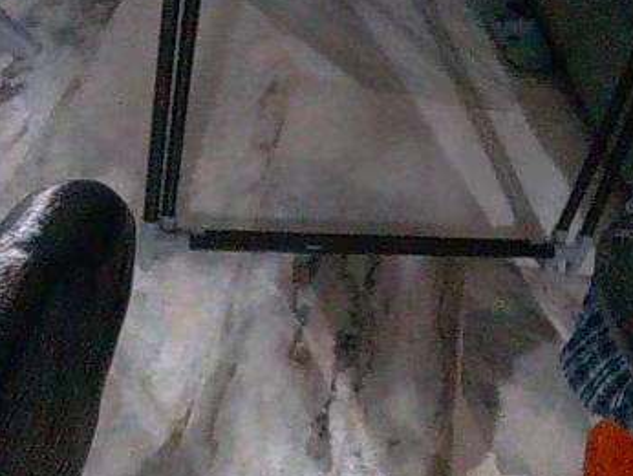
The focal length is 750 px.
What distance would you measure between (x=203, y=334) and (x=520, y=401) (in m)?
0.402

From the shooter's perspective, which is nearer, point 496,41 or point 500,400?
point 500,400

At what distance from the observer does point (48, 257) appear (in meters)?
0.076

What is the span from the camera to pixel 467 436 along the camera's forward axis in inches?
35.30

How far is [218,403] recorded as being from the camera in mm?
829

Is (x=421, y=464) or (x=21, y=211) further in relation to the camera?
(x=421, y=464)

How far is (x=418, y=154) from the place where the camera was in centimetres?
110.4

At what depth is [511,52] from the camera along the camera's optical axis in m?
1.291

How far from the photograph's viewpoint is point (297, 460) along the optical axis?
2.697 feet

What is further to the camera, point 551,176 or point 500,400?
point 551,176

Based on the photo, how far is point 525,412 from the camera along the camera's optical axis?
0.937 m

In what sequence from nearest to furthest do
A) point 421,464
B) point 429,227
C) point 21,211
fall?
point 21,211 → point 421,464 → point 429,227

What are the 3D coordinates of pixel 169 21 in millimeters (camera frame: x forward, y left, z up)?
(732, 147, 216)

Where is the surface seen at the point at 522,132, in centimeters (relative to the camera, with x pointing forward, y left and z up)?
(120.0, -33.4, 17.1)

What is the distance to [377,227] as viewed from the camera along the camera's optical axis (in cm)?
101.4

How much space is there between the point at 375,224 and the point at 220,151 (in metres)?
0.233

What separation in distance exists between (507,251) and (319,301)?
27.3 centimetres

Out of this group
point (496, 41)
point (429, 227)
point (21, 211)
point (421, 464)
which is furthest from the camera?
point (496, 41)

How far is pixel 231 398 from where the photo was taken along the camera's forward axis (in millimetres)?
837

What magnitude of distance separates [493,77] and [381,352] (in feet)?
1.882

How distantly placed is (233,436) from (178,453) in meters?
0.060

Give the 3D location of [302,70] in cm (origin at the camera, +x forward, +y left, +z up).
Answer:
(113.0, 2.1, 25.6)

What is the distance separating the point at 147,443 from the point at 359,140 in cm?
52.3
